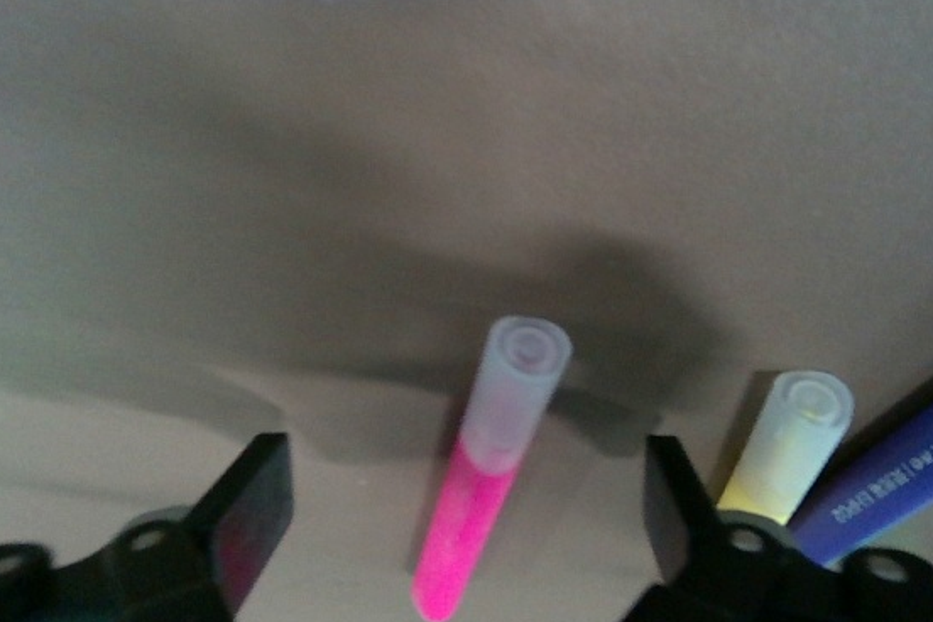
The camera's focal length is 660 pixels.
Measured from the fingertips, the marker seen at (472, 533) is 0.015 m away.
